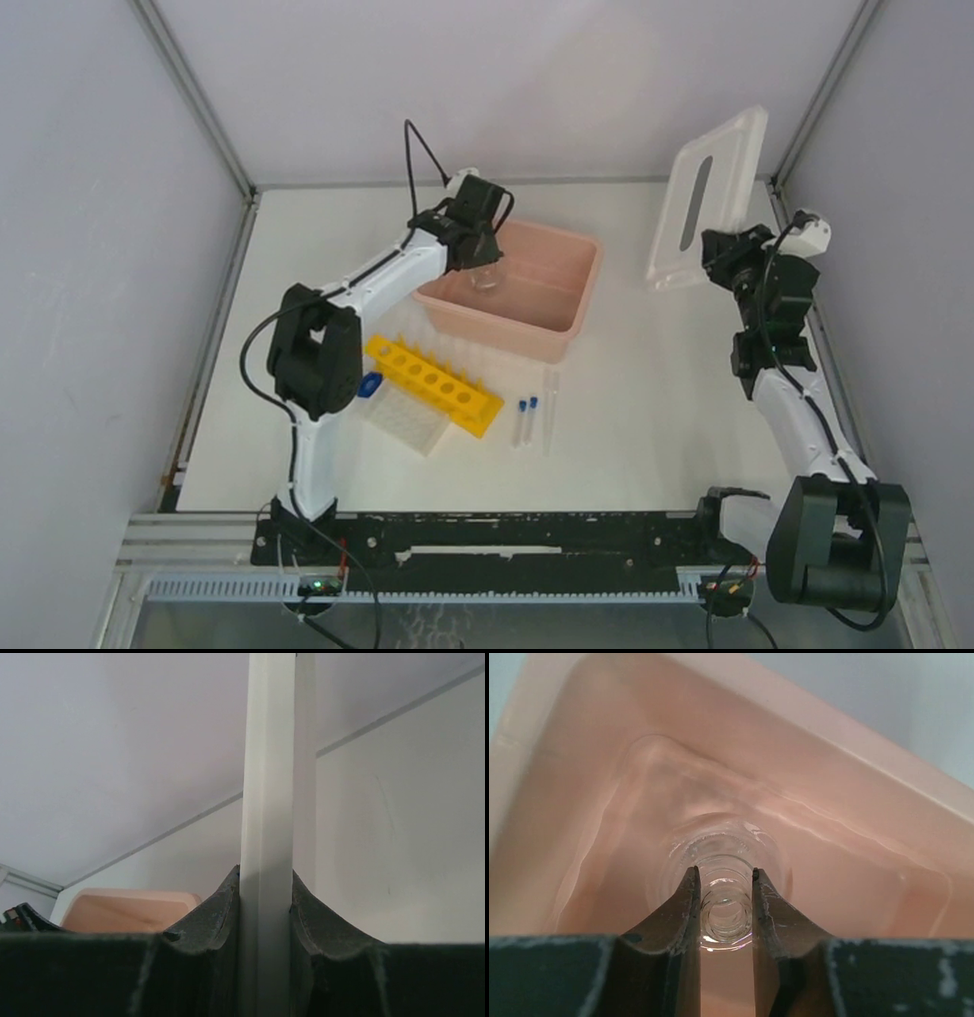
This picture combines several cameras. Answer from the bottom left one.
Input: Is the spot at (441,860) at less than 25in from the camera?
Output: Yes
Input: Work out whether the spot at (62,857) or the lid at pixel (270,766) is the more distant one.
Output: The spot at (62,857), by depth.
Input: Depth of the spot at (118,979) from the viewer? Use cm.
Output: 3.3cm or so.
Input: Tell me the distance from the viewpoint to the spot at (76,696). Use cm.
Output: About 49.4cm from the camera.
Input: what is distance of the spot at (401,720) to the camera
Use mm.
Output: 456mm from the camera.
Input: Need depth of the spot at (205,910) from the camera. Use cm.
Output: That's 9.5cm.
